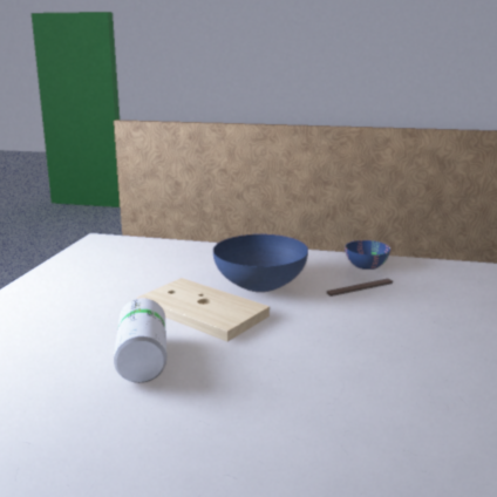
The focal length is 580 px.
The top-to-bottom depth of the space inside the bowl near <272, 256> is 61mm.
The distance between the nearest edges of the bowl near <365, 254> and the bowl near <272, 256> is 103mm.
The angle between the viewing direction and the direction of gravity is 70°.
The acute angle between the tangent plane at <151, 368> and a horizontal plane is 89°.
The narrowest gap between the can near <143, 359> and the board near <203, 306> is 46mm.
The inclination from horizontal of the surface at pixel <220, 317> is 0°.
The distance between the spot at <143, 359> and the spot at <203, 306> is 200mm.
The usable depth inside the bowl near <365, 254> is 29mm.
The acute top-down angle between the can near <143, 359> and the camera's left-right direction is 81°.
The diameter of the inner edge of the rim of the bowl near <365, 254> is 83mm.
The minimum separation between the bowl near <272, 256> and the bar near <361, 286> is 54mm.
